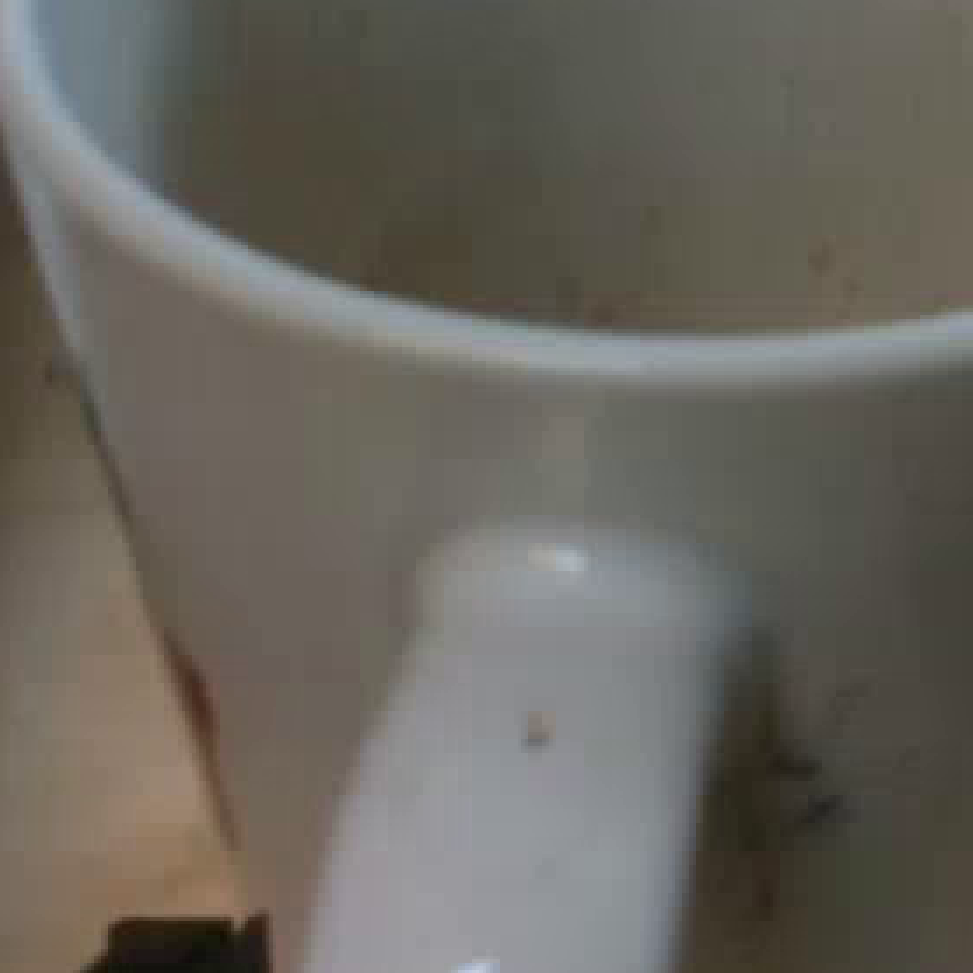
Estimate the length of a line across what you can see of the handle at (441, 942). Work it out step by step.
Real size ≈ 1.7 cm
Endpoints: (306, 930), (679, 963)
Size in the image = √((679 - 306)² + (963 - 930)²) = 374 px
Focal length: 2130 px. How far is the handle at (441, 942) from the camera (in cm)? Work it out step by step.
Depth = focal length × real size / size in the image = 2130 × 1.7 / 374 = 9.7 cm
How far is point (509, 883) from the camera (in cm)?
9.5
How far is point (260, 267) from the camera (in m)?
0.108
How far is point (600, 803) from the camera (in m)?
0.098
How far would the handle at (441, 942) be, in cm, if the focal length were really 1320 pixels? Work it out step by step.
Depth = focal length × real size / size in the image = 1320 × 1.7 / 374 = 6.0 cm
